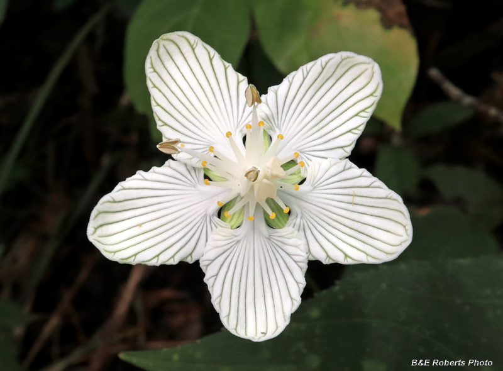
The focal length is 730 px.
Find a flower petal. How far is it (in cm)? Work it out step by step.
Position in the image: (156, 216)
Opposite edges: (88, 238), (227, 190)
Size in the image = √((227 − 88)² + (238 − 190)²) = 147 px
True size ≈ 1.4 cm
Depth = focal length × true size / size in the image = 730 × 1.4 / 147 = 7.0 cm
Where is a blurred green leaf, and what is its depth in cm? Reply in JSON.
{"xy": [438, 118], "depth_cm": 9.3}
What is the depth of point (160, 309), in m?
0.107
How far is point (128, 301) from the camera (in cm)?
10.2
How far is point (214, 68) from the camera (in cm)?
7.0
